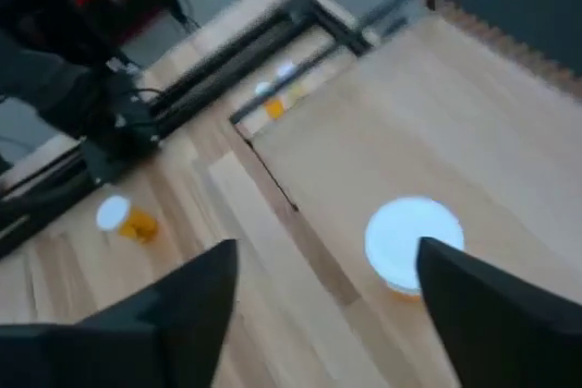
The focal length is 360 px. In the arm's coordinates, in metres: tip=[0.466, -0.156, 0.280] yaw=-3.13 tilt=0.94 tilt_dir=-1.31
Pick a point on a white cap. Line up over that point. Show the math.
White cap: pixel (113, 209)
Spot straight below the gripper: (381, 328)
Offset right in the image ≈ -0.319 m
Offset up in the image ≈ 0.169 m
Image right, in the arm's axes = (cos(yaw), sin(yaw)) = (cos(-3.13), sin(-3.13)) = (-1.000, -0.012)
Image up, in the arm's axes = (-sin(yaw), cos(yaw)) = (0.012, -1.000)
Move = offset right × image right + offset up × image up = -0.319 × (-1.000, -0.012) + 0.169 × (0.012, -1.000) = (0.321, -0.165) m
Goal = tip + move = (0.466, -0.156) + (0.321, -0.165) = (0.787, -0.321) m
Length of the move = √(0.321² + (-0.165)²) = 0.361 m
Lined up before moving (within 0.02 m)? 0.361 ≥ 0.02, so no
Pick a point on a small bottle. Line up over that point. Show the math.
Small bottle: pixel (271, 105)
Spot straight below the gripper: (381, 328)
Offset right in the image ≈ -0.129 m
Offset up in the image ≈ 0.332 m
Image right, in the arm's axes = (cos(yaw), sin(yaw)) = (cos(-3.13), sin(-3.13)) = (-1.000, -0.012)
Image up, in the arm's axes = (-sin(yaw), cos(yaw)) = (0.012, -1.000)
Move = offset right × image right + offset up × image up = -0.129 × (-1.000, -0.012) + 0.332 × (0.012, -1.000) = (0.133, -0.330) m
Goal = tip + move = (0.466, -0.156) + (0.133, -0.330) = (0.599, -0.486) m
Length of the move = √(0.133² + (-0.330)²) = 0.356 m
Lined up before moving (within 0.02 m)? 0.356 ≥ 0.02, so no
